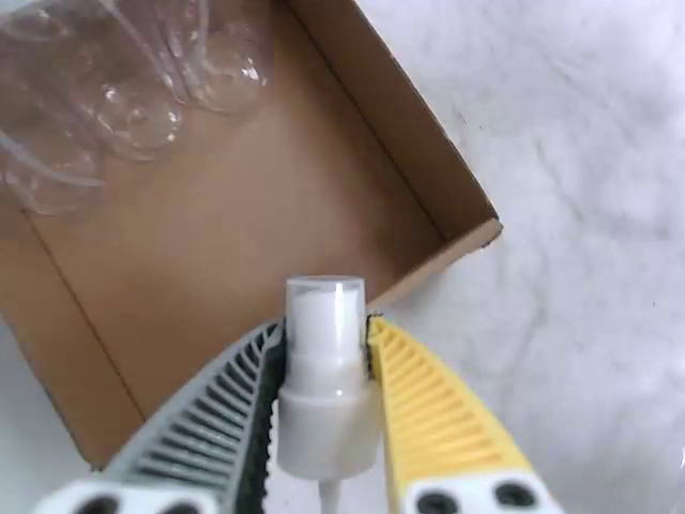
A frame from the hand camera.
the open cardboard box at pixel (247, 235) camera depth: 7.9 in
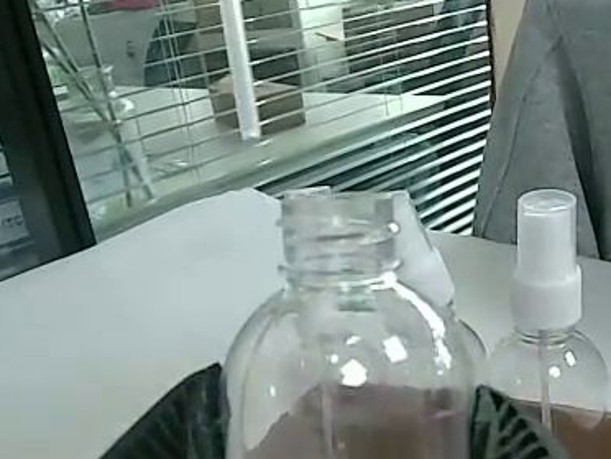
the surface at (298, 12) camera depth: 37.7 in
